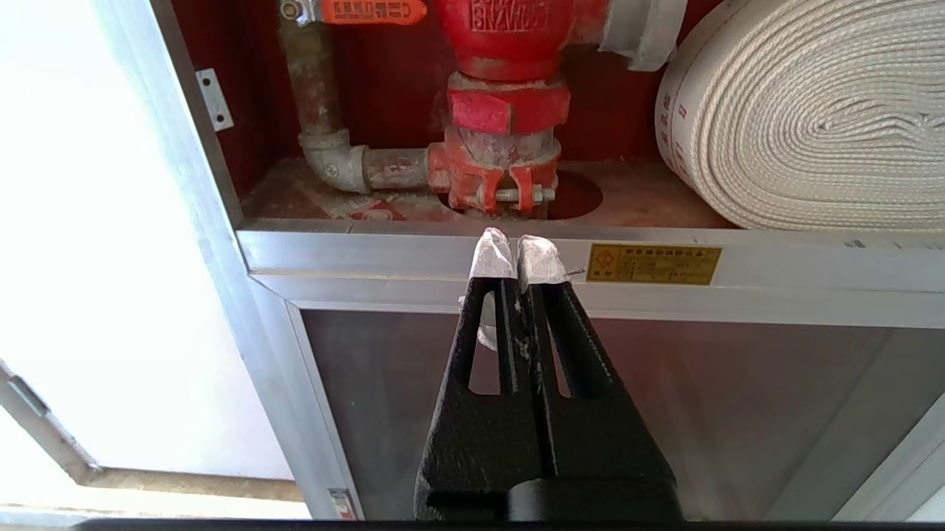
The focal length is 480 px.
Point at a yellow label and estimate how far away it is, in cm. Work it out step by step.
Position in the image: (653, 264)
Endpoints: (589, 262), (716, 266)
Size in pixels = √((716 − 589)² + (266 − 262)²) = 127 px
Real size ≈ 9.3 cm
Depth = focal length × real size / size in pixels = 480 × 9.3 / 127 = 35.1 cm
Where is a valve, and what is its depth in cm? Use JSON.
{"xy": [506, 111], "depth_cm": 33.1}
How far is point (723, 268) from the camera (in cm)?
34.2
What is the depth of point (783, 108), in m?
0.31
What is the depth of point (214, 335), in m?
0.76
